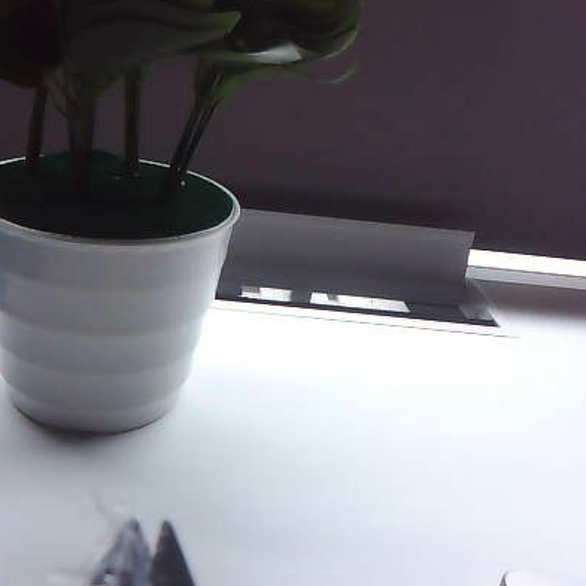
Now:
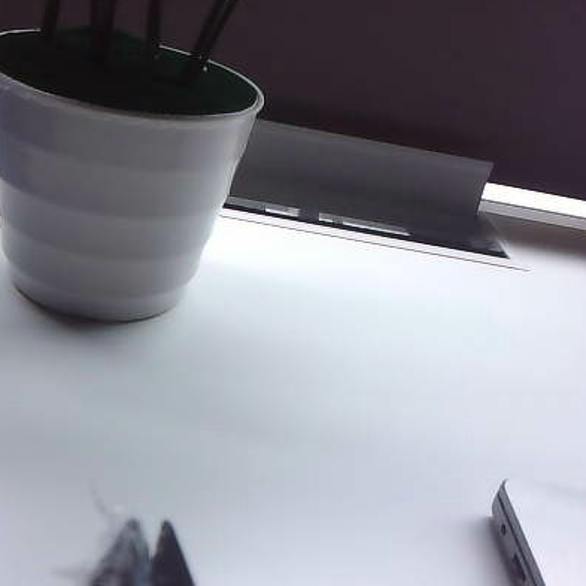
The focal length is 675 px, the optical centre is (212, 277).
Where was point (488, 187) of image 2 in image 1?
[473, 254]
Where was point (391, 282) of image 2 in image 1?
[383, 363]
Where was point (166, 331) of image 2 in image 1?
[159, 438]
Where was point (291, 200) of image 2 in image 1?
[281, 283]
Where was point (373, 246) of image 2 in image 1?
[362, 327]
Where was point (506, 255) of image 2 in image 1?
[496, 324]
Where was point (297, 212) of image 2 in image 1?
[288, 295]
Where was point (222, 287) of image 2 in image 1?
[217, 384]
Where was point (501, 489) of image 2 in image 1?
[502, 584]
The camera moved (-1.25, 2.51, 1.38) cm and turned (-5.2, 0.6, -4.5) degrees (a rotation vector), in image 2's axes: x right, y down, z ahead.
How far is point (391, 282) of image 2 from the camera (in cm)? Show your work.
Match in image 1: (383, 363)
Lens distortion: small
With the camera's turn undone = (383, 363) rotated by (5.2, -0.6, 4.5) degrees = (369, 314)
Disparity in y = 314 - 282 = 32 px
Pixels from centre = 314 - 277 = 37 px
Depth = (focal length * move down - pixels from centre * move ahead) / disparity = (675 * 2.51 - 37 * 1.38) / 32 = (1694.25 - 51.06) / 32 = 1643.19 / 32 = 51.3 cm
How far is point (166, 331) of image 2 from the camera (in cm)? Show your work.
Match in image 1: (159, 438)
Lens distortion: small
With the camera's turn undone = (159, 438) rotated by (5.2, -0.6, 4.5) degrees = (143, 370)
Disparity in y = 370 - 331 = 39 px
Pixels from centre = 370 - 277 = 93 px
Depth = (focal length * move down - pixels from centre * move ahead) / disparity = (675 * 2.51 - 93 * 1.38) / 39 = (1694.25 - 128.34) / 39 = 1565.91 / 39 = 40.2 cm
